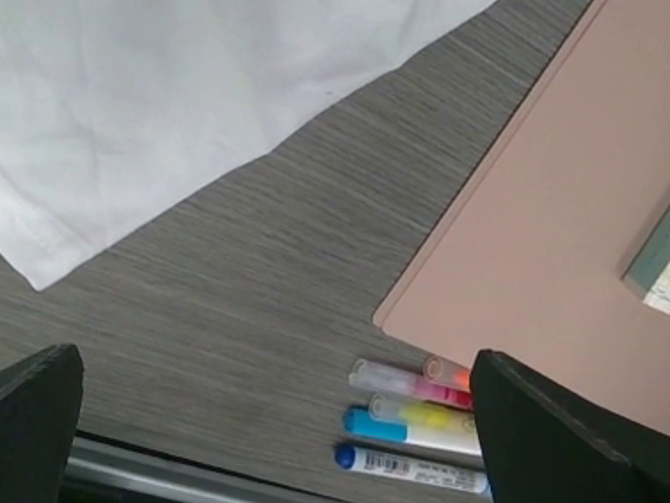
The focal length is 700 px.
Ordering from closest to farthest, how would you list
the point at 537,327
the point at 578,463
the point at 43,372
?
the point at 578,463
the point at 43,372
the point at 537,327

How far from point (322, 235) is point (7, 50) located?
13.3 cm

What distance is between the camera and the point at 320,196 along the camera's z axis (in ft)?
0.896

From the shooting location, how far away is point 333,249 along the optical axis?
0.288 m

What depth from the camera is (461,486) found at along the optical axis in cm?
37.4

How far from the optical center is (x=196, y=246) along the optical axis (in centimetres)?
26.9

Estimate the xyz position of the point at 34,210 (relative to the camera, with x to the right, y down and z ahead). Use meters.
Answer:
(-0.107, -0.015, 0.241)

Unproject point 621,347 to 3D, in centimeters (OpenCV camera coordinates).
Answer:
(13.8, 4.6, 34.4)

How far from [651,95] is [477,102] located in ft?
0.237

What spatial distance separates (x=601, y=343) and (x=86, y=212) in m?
0.244

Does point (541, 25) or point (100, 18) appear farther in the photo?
point (541, 25)

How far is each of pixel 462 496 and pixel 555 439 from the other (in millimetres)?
317

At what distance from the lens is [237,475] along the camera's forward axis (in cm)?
34.5

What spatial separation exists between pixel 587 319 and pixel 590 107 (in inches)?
4.06

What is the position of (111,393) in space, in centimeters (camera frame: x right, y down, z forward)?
(-9.8, 6.2, 29.5)

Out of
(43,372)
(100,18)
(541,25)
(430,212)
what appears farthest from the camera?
(430,212)

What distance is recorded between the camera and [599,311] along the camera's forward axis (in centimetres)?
33.1

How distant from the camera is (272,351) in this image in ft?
1.005

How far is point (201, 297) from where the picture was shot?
282 mm

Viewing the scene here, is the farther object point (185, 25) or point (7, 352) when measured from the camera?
point (7, 352)

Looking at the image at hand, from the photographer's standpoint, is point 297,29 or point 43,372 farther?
point 297,29

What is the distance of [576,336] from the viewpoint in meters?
0.336

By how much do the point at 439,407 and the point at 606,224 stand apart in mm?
116
